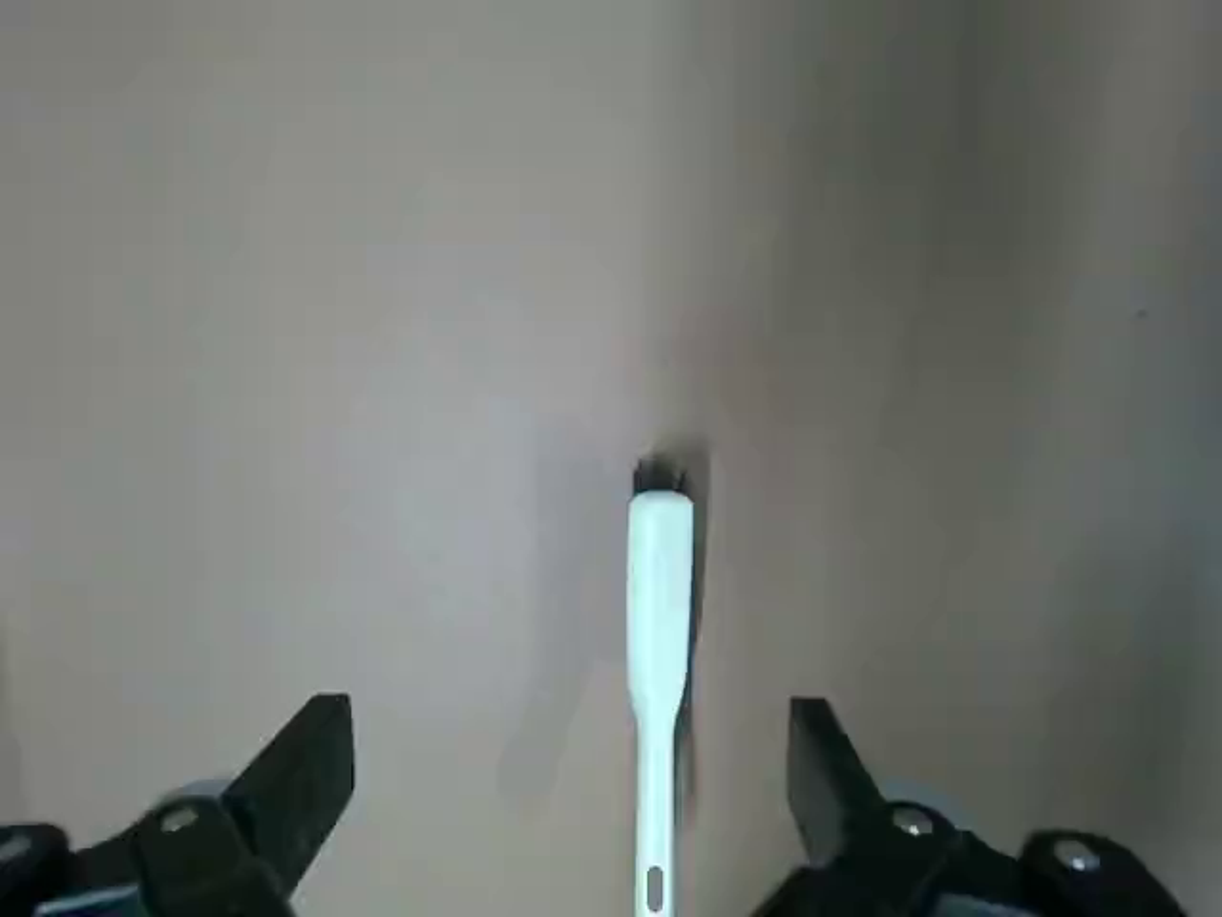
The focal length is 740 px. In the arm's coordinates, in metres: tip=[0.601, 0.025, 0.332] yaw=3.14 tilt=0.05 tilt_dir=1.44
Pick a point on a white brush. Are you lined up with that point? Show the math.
White brush: at (659, 511)
Spot straight below the gripper: (613, 456)
Gap right in the image ~ 0.028 m
Gap up in the image ~ -0.025 m
Image right, in the arm's axes = (cos(yaw), sin(yaw)) = (cos(3.14), sin(3.14)) = (-1.000, 0.002)
Image up, in the arm's axes = (-sin(yaw), cos(yaw)) = (-0.002, -1.000)
Move = gap right * image right + gap up * image up = 0.028 * (-1.000, 0.002) + (-0.025) * (-0.002, -1.000) = (-0.028, 0.025) m
Target = tip + move = (0.601, 0.025) + (-0.028, 0.025) = (0.573, 0.050) m
Length of the move = sqrt((-0.028)**2 + 0.025**2) = 0.038 m
Lined up (within 0.02 m)? 0.038 >= 0.02, so no
